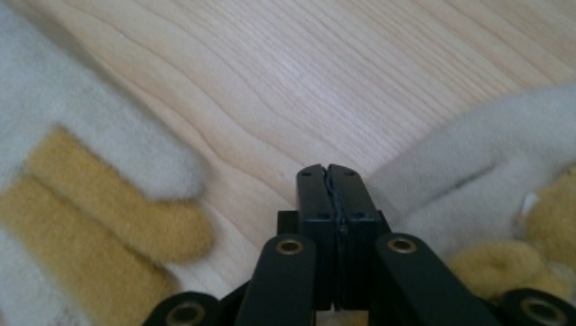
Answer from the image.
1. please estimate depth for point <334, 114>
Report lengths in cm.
Approximately 13.0 cm.
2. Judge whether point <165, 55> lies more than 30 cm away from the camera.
no
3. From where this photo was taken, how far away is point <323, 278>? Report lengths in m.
Its depth is about 0.075 m.
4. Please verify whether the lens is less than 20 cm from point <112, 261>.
yes
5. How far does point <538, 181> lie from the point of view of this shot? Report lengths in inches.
About 3.9 in.
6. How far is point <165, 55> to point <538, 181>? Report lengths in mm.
approx 144 mm
